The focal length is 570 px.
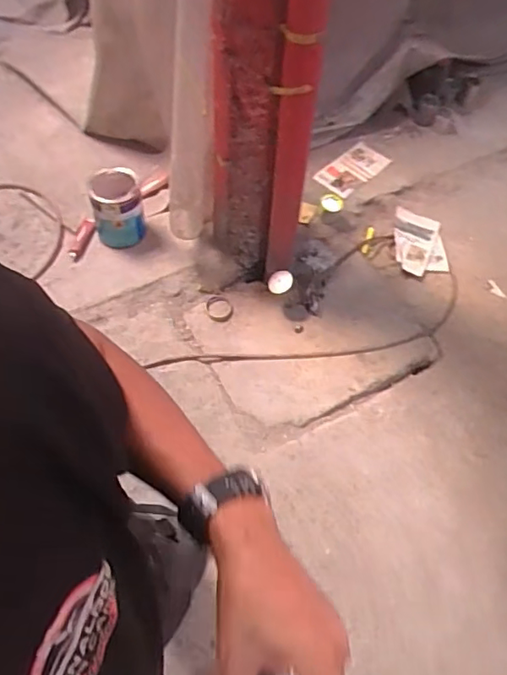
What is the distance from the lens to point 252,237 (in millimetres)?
1573

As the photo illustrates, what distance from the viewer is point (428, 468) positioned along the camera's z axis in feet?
4.986

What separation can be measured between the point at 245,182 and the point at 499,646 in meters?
1.260

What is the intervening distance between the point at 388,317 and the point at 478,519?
619 millimetres

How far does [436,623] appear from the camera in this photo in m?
1.359

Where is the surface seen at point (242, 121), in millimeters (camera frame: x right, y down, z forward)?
(-23, -478, 1261)

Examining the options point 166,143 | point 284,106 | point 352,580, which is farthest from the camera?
point 166,143

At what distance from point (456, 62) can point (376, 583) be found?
5.826 ft

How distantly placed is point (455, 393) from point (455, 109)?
1.130 meters

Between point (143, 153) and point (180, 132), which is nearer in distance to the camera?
point (180, 132)

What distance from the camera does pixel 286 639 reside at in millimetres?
355

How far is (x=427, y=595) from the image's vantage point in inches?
54.59

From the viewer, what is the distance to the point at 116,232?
1.598 meters

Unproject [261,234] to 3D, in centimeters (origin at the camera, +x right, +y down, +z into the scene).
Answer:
(2.2, -27.9, 155.0)

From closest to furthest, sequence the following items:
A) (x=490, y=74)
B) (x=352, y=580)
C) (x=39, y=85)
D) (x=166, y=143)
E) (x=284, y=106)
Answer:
(x=284, y=106)
(x=352, y=580)
(x=166, y=143)
(x=39, y=85)
(x=490, y=74)

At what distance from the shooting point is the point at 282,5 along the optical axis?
1.012 m

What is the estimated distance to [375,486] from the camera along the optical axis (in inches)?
58.95

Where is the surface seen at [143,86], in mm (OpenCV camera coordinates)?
(-291, -664, 1502)

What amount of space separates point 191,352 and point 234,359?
0.402 ft

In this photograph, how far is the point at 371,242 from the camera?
183.3 cm

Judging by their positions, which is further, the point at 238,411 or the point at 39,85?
the point at 39,85

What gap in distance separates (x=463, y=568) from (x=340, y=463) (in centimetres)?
38.5

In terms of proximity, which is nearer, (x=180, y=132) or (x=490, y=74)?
(x=180, y=132)
